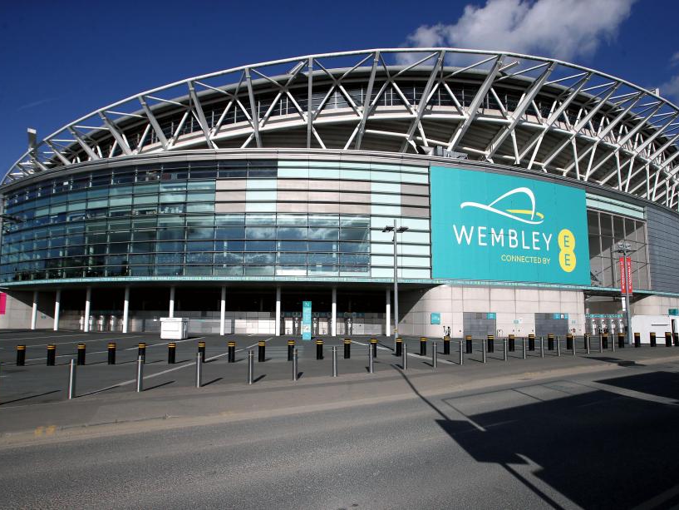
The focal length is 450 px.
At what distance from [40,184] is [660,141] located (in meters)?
72.8

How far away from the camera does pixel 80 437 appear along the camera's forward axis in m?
7.53

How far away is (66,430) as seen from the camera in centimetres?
778

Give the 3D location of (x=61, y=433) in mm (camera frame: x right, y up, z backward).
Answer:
(-4700, -3015, -7611)

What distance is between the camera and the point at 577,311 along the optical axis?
137 ft

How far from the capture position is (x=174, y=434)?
7.68 m

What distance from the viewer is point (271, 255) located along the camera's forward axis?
3705cm

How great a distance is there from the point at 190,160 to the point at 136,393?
102 feet

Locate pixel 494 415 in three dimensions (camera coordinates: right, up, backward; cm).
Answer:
(308, -318, -898)

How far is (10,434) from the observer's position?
7.36m

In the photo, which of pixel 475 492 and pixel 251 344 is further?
pixel 251 344

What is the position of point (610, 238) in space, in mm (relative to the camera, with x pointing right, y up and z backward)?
(30725, 1889, -51341)

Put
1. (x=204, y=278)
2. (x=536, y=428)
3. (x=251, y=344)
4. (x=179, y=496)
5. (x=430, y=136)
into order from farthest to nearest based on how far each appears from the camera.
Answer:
(x=430, y=136) > (x=204, y=278) > (x=251, y=344) > (x=536, y=428) > (x=179, y=496)

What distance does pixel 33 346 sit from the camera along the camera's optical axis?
2610cm

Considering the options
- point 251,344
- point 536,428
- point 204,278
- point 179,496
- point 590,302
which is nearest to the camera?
point 179,496

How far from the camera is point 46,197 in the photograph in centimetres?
4339

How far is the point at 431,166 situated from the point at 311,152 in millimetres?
10357

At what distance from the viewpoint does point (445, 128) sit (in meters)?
44.7

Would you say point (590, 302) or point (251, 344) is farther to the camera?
point (590, 302)

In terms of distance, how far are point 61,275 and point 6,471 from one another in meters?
41.3

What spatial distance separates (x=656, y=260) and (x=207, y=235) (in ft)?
162

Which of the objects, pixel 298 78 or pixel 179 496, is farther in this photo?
pixel 298 78

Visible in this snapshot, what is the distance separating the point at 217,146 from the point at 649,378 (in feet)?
139
